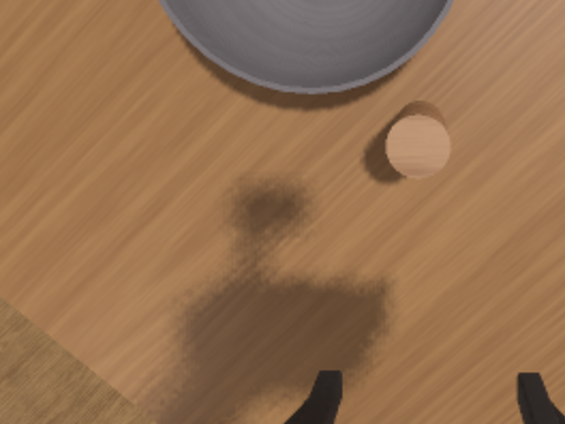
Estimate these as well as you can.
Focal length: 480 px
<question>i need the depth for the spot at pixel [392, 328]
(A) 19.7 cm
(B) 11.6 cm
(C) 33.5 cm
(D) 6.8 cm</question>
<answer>C</answer>
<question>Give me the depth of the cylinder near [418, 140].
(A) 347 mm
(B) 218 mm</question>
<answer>B</answer>
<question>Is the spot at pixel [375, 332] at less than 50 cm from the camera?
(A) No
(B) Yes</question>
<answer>B</answer>
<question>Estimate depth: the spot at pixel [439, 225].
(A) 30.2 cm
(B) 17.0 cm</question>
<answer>A</answer>
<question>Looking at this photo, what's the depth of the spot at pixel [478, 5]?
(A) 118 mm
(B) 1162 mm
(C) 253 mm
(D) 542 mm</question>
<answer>C</answer>
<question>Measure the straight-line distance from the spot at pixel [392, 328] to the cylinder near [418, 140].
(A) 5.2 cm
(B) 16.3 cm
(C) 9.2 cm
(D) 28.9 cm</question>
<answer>B</answer>
